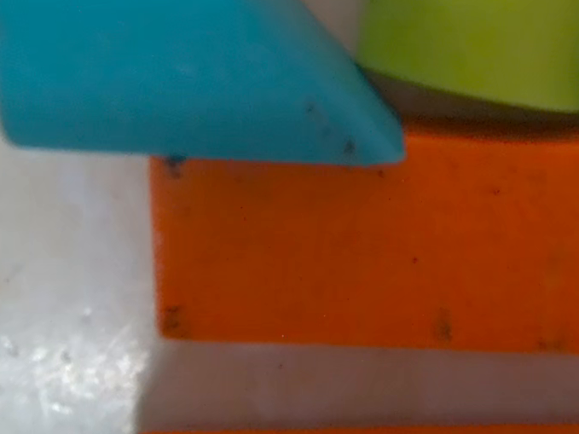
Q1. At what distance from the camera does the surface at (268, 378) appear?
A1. 102 millimetres.

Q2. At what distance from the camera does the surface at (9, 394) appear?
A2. 110 millimetres.

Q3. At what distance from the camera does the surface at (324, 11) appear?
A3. 84 millimetres.

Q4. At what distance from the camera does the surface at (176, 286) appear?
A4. 84 millimetres.

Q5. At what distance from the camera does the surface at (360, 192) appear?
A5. 76 millimetres.

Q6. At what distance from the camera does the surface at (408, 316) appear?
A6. 80 millimetres.

